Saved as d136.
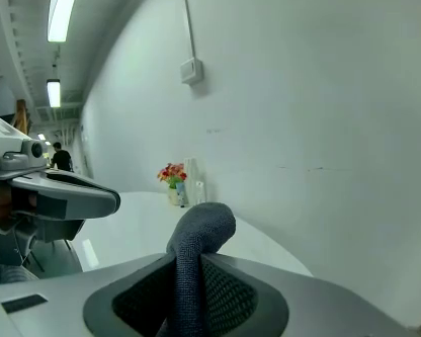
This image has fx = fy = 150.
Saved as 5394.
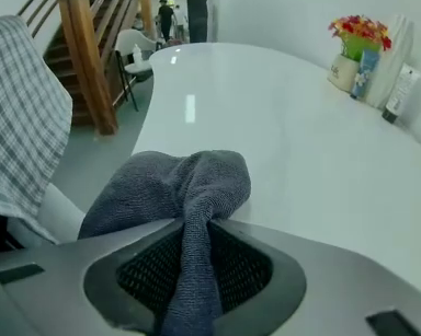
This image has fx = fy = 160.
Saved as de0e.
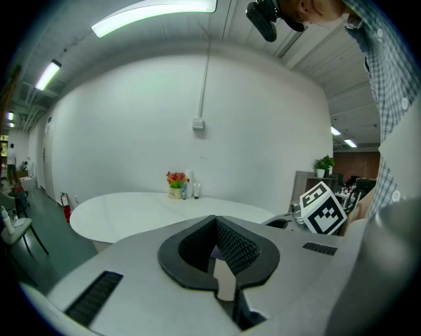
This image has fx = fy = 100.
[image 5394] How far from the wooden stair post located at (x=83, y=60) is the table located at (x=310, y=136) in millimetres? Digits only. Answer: 1351
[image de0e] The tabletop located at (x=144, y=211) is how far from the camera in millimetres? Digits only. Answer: 454
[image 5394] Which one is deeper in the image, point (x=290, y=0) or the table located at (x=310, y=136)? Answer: point (x=290, y=0)
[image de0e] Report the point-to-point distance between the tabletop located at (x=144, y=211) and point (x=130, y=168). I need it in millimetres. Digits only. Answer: 504
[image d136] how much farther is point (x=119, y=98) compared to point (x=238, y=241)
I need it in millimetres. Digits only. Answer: 760
